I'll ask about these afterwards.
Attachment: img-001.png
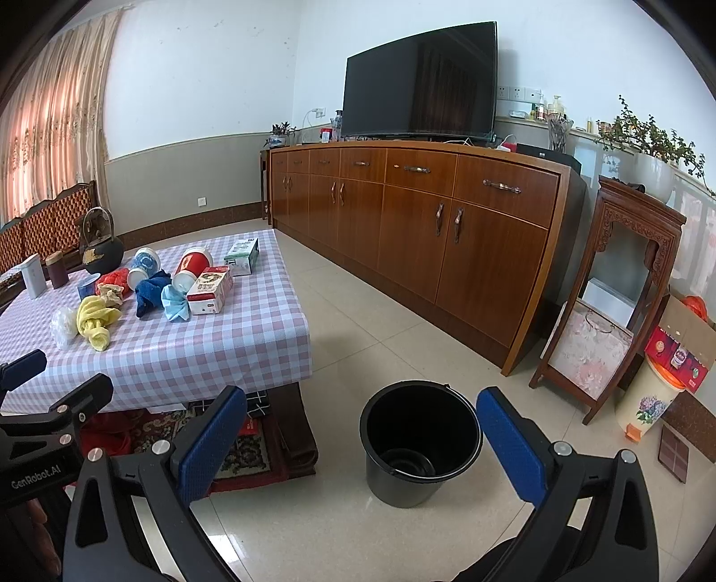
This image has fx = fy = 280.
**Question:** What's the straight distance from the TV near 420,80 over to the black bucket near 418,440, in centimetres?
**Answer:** 158.6 cm

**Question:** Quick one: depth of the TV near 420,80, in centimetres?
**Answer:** 104.0 cm

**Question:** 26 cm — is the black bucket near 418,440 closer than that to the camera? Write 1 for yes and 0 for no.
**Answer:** 0

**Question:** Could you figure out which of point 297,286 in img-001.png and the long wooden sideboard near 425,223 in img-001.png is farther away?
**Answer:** point 297,286 in img-001.png

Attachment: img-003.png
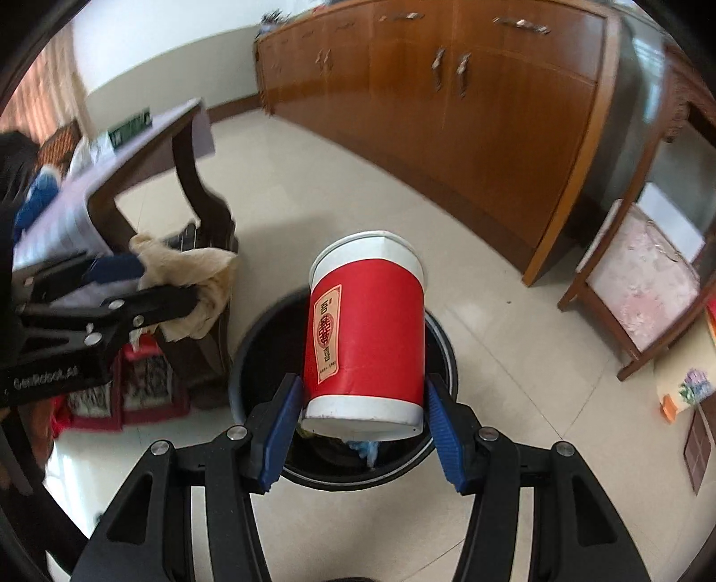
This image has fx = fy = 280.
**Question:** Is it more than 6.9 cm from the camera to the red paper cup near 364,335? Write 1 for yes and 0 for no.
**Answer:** 1

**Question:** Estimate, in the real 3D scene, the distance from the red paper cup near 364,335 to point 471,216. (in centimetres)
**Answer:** 76.6 cm

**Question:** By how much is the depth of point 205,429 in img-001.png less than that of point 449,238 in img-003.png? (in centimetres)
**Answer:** 67.8 cm

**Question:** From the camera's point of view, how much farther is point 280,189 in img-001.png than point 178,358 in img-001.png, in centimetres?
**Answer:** 176.5 cm

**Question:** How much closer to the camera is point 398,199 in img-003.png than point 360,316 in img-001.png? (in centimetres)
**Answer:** 34.1 cm

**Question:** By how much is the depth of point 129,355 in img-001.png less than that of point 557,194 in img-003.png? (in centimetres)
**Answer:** 17.1 cm

